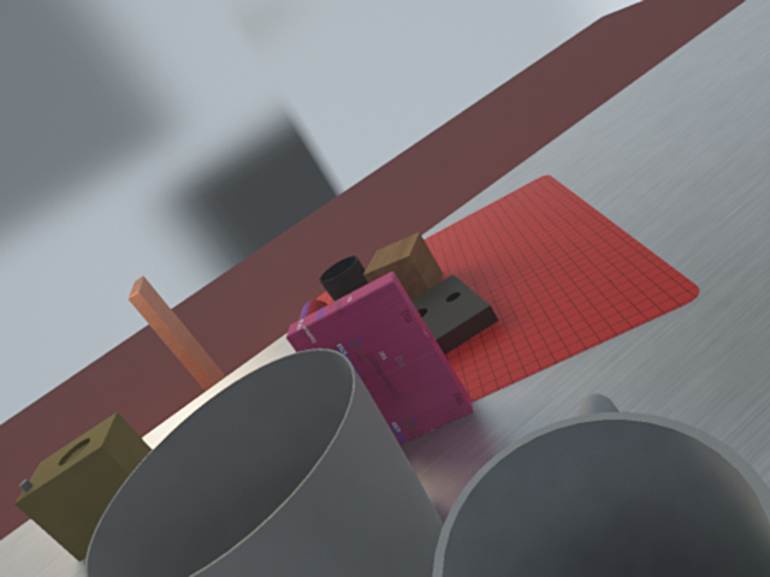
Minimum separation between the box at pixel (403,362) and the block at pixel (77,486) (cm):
20.8 cm
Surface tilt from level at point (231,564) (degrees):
87 degrees
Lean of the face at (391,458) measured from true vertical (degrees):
4 degrees
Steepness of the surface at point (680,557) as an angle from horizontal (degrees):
90 degrees
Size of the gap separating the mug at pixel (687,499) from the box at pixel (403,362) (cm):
12.0 cm
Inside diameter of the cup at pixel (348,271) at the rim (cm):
4.8 cm
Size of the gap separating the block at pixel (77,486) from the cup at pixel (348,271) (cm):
23.5 cm
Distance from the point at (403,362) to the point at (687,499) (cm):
17.8 cm
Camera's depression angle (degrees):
20 degrees
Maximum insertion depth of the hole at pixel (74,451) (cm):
0.4 cm
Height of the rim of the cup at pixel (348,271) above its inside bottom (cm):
3.2 cm
